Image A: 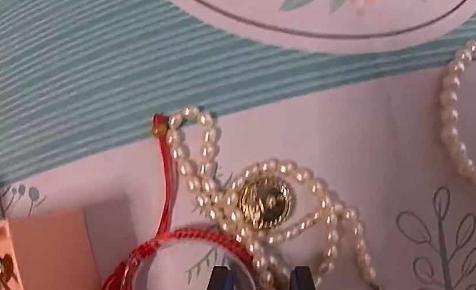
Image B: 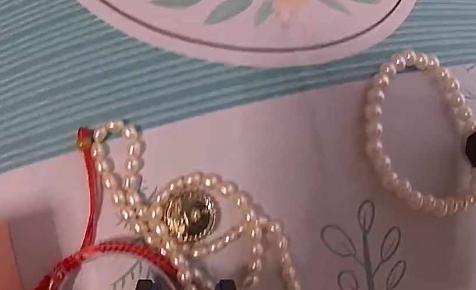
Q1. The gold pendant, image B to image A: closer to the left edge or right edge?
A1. Right edge

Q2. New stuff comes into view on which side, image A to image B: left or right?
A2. Right

